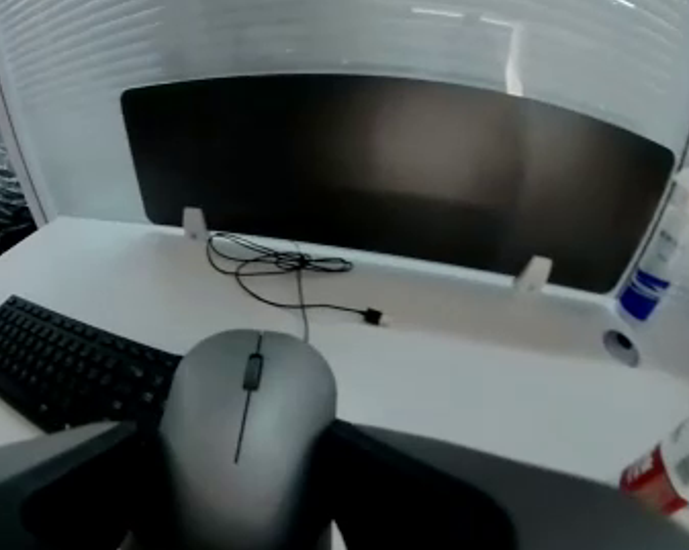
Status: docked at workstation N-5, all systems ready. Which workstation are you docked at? Workstation N-5
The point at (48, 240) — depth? about 426 mm
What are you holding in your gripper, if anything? You are holding a grey computer mouse.
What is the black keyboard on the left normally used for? Typing on a computer
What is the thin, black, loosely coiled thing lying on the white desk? It is a cable with a plug on its end.
